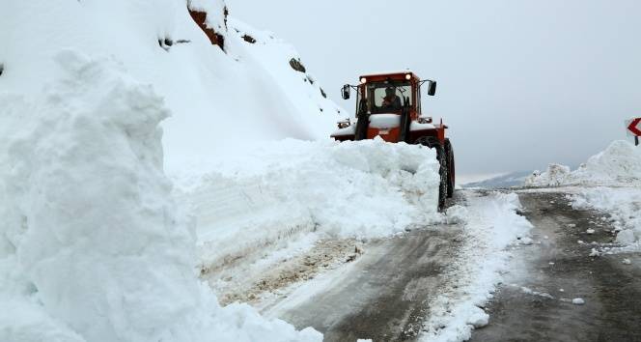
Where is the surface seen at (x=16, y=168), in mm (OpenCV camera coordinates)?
(-1818, -14, 2775)

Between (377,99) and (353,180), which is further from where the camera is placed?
(377,99)

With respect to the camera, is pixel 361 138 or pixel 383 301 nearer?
pixel 383 301

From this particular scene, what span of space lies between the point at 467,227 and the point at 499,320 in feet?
12.0

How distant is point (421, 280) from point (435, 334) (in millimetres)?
1341

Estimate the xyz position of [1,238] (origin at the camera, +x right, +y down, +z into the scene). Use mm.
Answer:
(-1811, 381, 2631)

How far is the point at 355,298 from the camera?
420 cm

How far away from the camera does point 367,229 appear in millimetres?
6684

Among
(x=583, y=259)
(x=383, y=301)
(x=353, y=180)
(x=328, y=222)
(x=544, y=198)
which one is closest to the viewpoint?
(x=383, y=301)

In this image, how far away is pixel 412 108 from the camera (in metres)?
10.4

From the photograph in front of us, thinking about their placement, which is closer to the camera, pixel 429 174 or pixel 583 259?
pixel 583 259

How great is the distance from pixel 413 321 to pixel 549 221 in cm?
487

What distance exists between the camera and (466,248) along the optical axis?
227 inches

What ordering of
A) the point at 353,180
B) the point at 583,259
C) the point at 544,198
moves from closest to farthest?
the point at 583,259 < the point at 353,180 < the point at 544,198

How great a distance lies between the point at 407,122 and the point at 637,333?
7103 millimetres

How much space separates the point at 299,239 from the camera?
626 cm

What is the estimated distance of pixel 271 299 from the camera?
13.8 ft

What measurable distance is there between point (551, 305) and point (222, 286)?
2930 millimetres

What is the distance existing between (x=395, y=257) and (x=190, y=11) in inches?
479

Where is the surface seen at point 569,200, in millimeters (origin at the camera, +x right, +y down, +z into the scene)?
(4977, 589, 9281)

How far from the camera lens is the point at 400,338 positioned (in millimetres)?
3270

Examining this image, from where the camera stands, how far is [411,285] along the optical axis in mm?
4480

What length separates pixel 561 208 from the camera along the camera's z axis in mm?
8578
